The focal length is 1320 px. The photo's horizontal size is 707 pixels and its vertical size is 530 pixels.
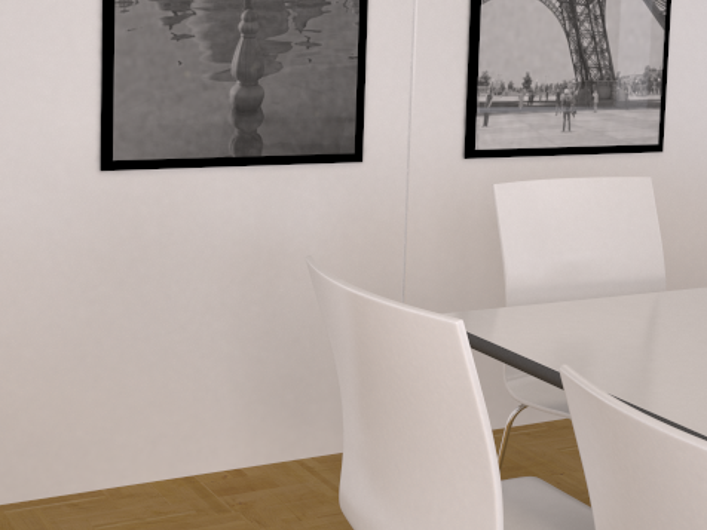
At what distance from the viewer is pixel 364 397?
2129 millimetres

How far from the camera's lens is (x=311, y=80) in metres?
3.72

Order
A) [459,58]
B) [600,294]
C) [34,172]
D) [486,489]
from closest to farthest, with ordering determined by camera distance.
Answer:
[486,489] < [600,294] < [34,172] < [459,58]

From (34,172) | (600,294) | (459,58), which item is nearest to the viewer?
(600,294)

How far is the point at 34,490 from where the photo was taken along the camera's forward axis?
3594mm

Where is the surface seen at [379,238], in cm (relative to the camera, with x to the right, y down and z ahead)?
(8, -8, 394)

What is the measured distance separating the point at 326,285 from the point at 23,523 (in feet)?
5.57

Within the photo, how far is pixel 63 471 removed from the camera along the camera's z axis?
362 centimetres

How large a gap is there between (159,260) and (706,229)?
1978 mm

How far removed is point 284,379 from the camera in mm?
3881

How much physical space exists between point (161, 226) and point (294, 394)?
2.19 feet

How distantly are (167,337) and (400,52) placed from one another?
106cm

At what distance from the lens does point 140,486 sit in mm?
3715

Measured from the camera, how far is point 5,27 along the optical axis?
3.31 m

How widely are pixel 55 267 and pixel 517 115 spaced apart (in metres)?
1.49

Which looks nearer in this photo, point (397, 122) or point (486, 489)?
point (486, 489)

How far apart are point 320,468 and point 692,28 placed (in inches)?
75.1

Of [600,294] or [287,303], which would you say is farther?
[287,303]

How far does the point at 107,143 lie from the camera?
11.4 feet

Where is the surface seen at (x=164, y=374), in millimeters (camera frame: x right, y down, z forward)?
(-523, 300, 3703)

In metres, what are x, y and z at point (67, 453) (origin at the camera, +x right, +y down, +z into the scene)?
(-0.77, 0.50, 3.62)

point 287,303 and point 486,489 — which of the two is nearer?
point 486,489

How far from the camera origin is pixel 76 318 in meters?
3.55
